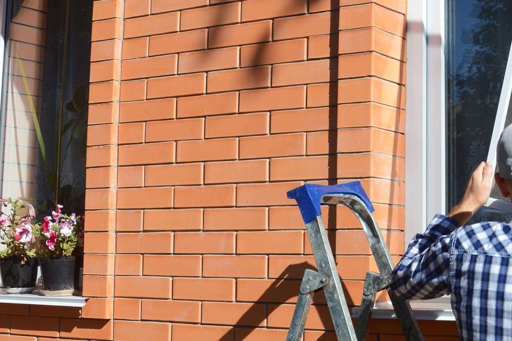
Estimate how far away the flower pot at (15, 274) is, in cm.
427.7
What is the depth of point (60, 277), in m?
4.156
